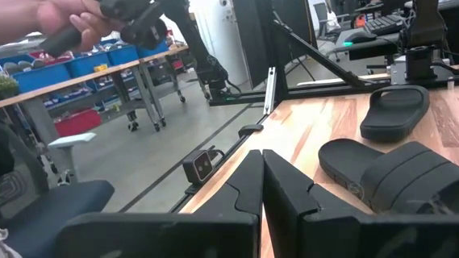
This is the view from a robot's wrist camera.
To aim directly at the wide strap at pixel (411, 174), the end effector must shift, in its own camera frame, down.
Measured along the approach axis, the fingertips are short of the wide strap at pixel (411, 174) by 15 cm.
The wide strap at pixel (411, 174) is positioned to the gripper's right.
